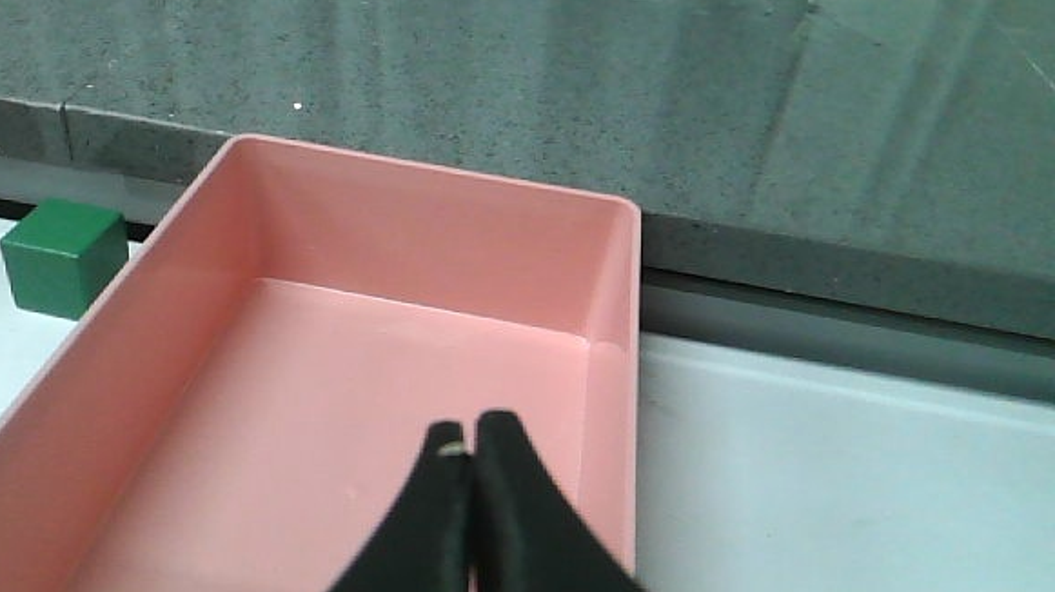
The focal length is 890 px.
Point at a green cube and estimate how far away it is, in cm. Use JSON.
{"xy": [64, 251], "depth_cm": 50.2}
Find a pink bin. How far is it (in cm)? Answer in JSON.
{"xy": [209, 447], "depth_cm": 45.3}
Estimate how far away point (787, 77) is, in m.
0.70
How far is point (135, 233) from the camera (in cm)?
58.8
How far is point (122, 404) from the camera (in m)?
0.42
